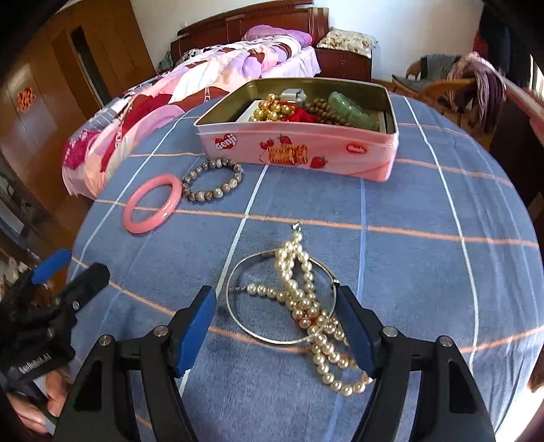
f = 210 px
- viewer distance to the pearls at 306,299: 4.4 inches
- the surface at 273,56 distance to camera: 34.9 inches
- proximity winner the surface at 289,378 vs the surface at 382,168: the surface at 289,378
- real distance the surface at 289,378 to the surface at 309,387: 0.5 inches
